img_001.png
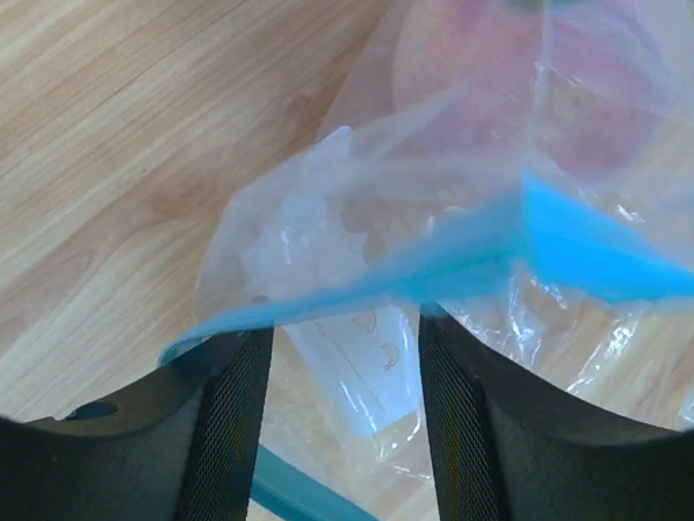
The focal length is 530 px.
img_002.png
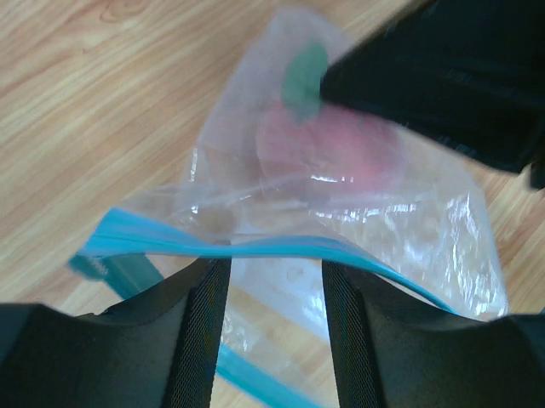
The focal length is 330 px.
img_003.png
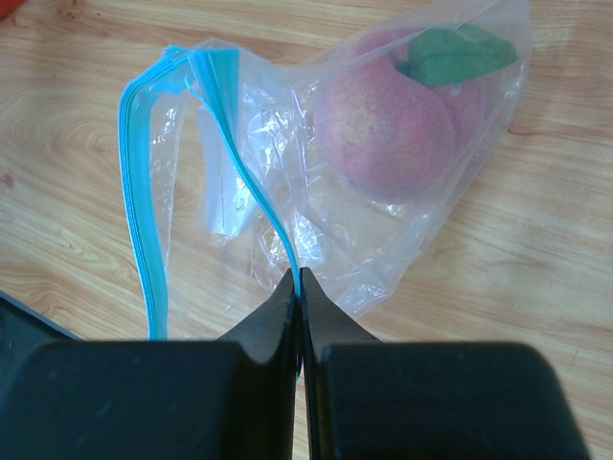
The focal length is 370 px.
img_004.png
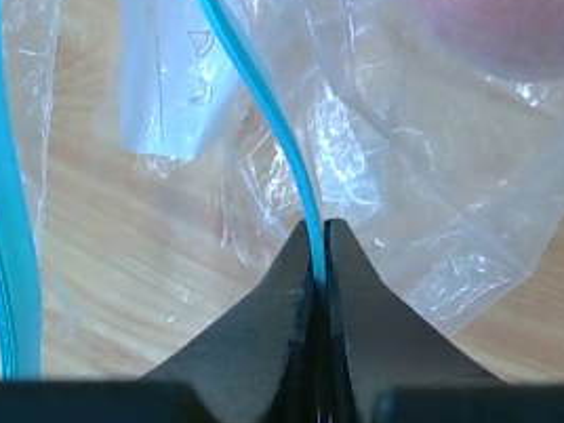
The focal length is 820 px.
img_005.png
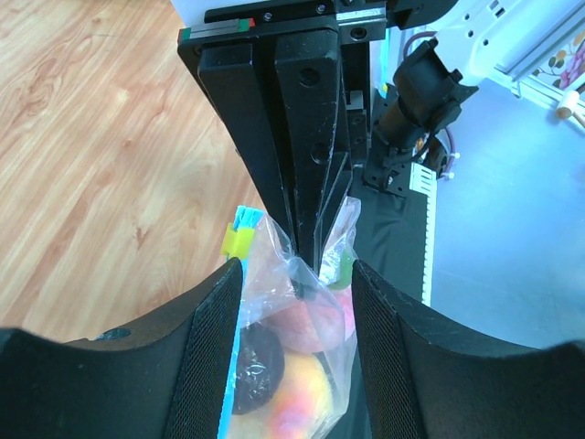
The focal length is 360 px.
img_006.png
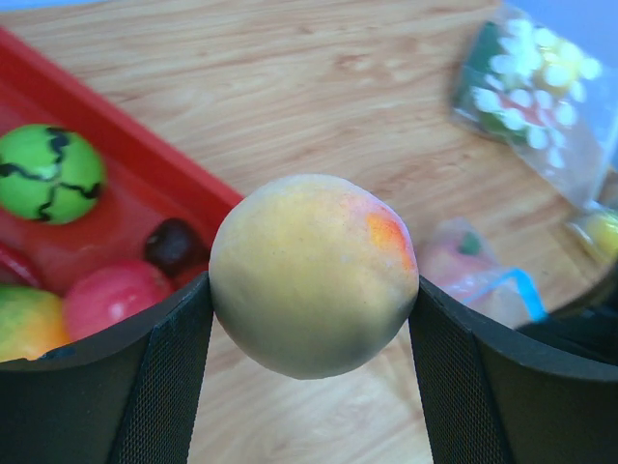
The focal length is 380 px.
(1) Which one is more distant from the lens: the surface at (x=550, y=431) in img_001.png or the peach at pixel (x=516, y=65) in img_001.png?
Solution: peach at pixel (x=516, y=65) in img_001.png
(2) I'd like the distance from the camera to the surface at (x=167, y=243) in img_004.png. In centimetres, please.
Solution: 27.0
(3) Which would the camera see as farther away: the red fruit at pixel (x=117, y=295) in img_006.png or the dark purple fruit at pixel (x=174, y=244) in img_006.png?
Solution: dark purple fruit
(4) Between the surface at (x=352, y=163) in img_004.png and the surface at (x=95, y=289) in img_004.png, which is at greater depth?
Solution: surface at (x=95, y=289) in img_004.png
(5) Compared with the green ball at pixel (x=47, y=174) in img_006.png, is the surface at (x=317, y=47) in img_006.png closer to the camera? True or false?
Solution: false
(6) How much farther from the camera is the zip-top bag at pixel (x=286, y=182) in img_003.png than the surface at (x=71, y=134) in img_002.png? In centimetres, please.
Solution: 6.0
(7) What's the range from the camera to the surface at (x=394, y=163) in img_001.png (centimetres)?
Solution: 18.9
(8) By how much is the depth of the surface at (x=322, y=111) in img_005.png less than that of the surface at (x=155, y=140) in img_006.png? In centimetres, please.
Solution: 18.9
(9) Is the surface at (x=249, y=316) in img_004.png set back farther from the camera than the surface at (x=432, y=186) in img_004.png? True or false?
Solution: false
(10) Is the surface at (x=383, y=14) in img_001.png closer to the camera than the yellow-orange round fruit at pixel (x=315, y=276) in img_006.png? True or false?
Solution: false
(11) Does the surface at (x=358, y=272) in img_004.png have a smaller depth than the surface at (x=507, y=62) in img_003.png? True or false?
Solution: true
